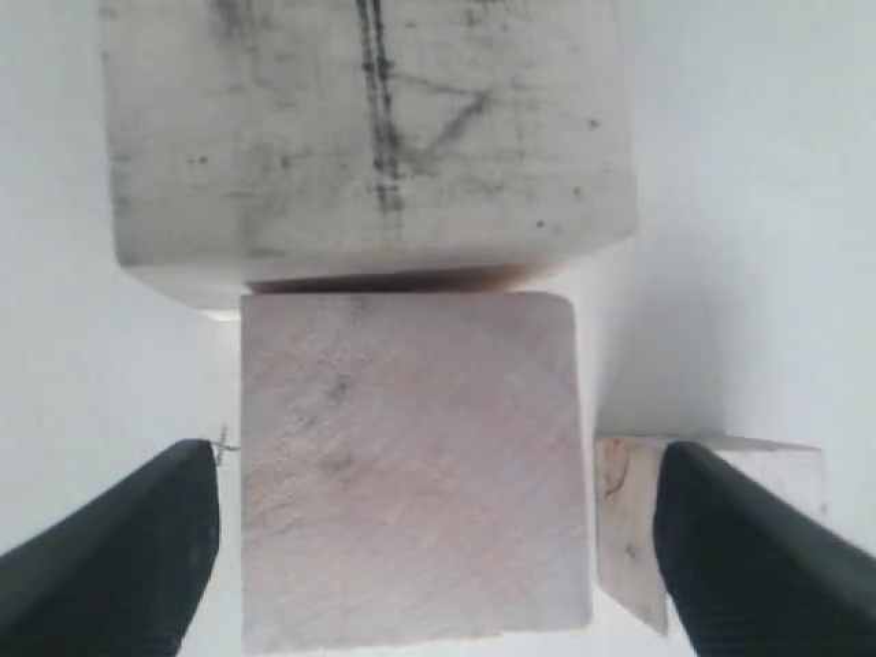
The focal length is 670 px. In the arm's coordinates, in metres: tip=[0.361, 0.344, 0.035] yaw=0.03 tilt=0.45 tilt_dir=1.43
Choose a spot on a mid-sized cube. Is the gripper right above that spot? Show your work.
Mid-sized cube: pixel (409, 471)
Spot straight below the gripper: (432, 481)
Offset right in the picture ~ -0.005 m
Offset up in the picture ~ 0.003 m
Picture right, in the arm's axes = (cos(yaw), sin(yaw)) = (cos(0.03), sin(0.03)) = (1.000, 0.030)
Picture up, in the arm's axes = (-sin(yaw), cos(yaw)) = (-0.030, 1.000)
Move = offset right * picture right + offset up * picture up = -0.005 * (1.000, 0.030) + 0.003 * (-0.030, 1.000) = (-0.005, 0.003) m
New position = tip + move = (0.361, 0.344) + (-0.005, 0.003) = (0.356, 0.347) m
Distance to move = sqrt((-0.005)**2 + 0.003**2) = 0.006 m
Lined up (within 0.02 m)? 0.006 < 0.02, so yes
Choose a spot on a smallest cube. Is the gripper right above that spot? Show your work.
Smallest cube: pixel (623, 527)
Spot straight below the gripper: (432, 481)
Offset right in the picture ~ 0.050 m
Offset up in the picture ~ -0.019 m
Picture right, in the arm's axes = (cos(yaw), sin(yaw)) = (cos(0.03), sin(0.03)) = (1.000, 0.030)
Picture up, in the arm's axes = (-sin(yaw), cos(yaw)) = (-0.030, 1.000)
Move = offset right * picture right + offset up * picture up = 0.050 * (1.000, 0.030) + (-0.019) * (-0.030, 1.000) = (0.051, -0.017) m
New position = tip + move = (0.361, 0.344) + (0.051, -0.017) = (0.412, 0.327) m
Distance to move = sqrt(0.051**2 + (-0.017)**2) = 0.054 m
Lined up (within 0.02 m)? 0.054 >= 0.02, so no
